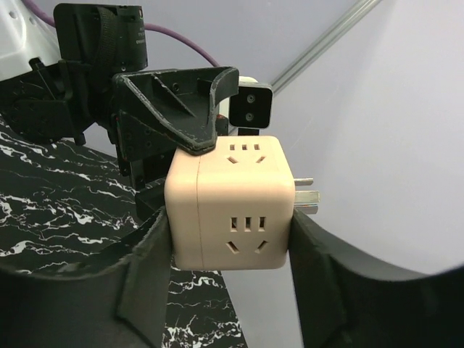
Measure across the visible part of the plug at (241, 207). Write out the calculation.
Real span: about 6.7 cm
Opposite edges: (240, 137), (243, 269)
Apparent span = sqrt((243 - 240)^2 + (269 - 137)^2) = 132 px
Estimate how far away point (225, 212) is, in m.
0.121
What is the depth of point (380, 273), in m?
0.065
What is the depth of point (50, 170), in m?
0.620
